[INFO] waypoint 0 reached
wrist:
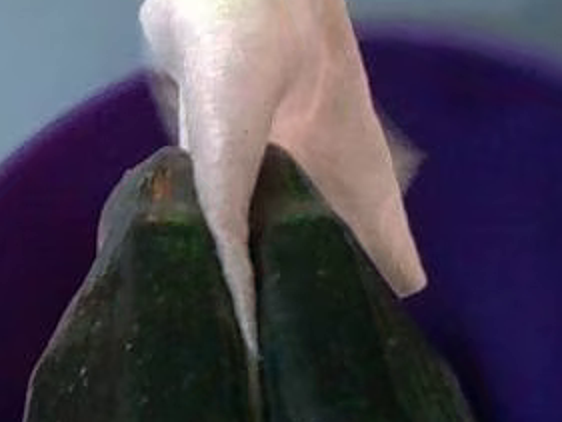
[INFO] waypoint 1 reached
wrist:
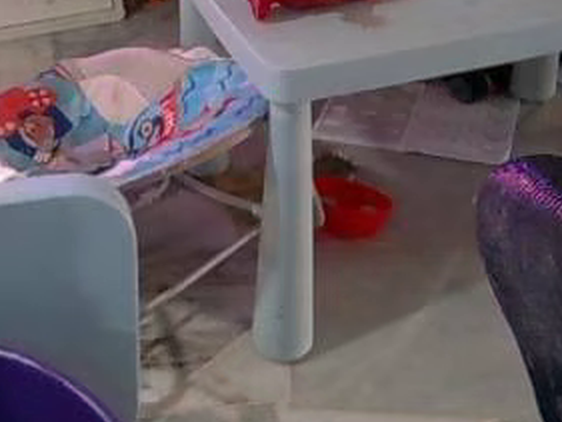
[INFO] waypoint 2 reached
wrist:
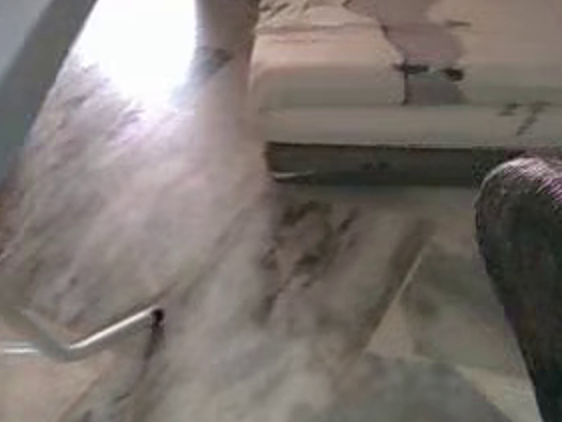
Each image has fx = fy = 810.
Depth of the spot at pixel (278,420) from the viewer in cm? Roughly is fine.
106 cm

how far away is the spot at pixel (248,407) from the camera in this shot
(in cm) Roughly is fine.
107 cm

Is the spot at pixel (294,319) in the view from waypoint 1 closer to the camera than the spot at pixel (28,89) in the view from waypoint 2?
No

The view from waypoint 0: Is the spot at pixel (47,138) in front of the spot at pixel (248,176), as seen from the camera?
No

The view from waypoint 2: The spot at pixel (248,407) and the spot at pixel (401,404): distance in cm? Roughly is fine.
19 cm

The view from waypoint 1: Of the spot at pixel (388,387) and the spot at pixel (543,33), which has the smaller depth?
The spot at pixel (543,33)

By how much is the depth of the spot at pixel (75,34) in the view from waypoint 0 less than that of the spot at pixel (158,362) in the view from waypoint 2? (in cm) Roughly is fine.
78 cm

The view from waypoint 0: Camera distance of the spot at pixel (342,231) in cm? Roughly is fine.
7 cm

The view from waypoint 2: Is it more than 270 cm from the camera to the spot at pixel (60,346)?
No

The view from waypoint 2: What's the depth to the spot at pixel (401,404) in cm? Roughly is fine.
107 cm

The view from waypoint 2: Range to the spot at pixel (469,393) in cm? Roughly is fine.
107 cm

